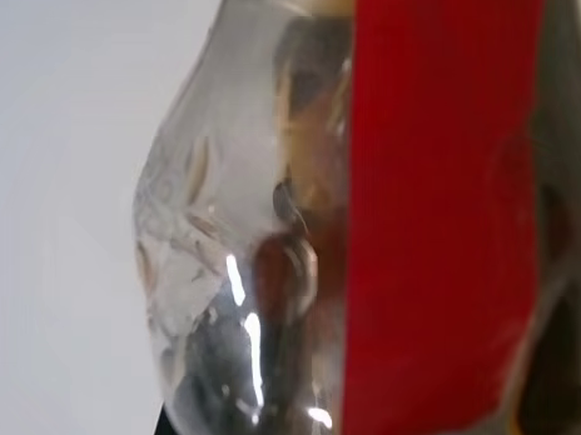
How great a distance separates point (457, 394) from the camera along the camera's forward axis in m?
0.094

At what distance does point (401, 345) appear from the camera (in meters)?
0.131

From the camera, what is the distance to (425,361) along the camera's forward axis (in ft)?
0.389

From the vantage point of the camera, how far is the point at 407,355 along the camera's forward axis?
0.123m

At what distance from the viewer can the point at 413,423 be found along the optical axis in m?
0.077

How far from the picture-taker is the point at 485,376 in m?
0.108

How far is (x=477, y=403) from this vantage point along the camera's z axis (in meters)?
0.086

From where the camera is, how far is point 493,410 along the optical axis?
7.7 centimetres

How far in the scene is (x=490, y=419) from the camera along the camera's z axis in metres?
0.069
